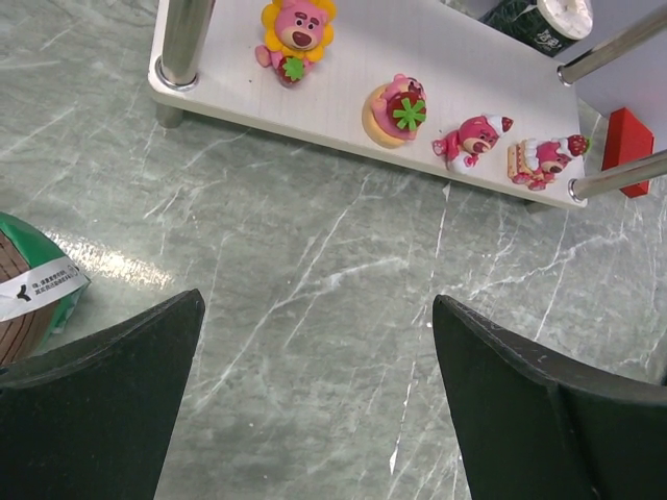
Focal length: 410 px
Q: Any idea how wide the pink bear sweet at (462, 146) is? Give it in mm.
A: 33 millimeters
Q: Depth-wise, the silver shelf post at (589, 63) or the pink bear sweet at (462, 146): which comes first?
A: the pink bear sweet
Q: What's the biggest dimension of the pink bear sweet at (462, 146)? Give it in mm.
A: 59 millimeters
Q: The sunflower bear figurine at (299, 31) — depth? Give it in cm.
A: 29.6 centimeters
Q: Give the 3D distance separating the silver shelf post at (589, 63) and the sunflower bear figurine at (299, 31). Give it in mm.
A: 400 millimeters
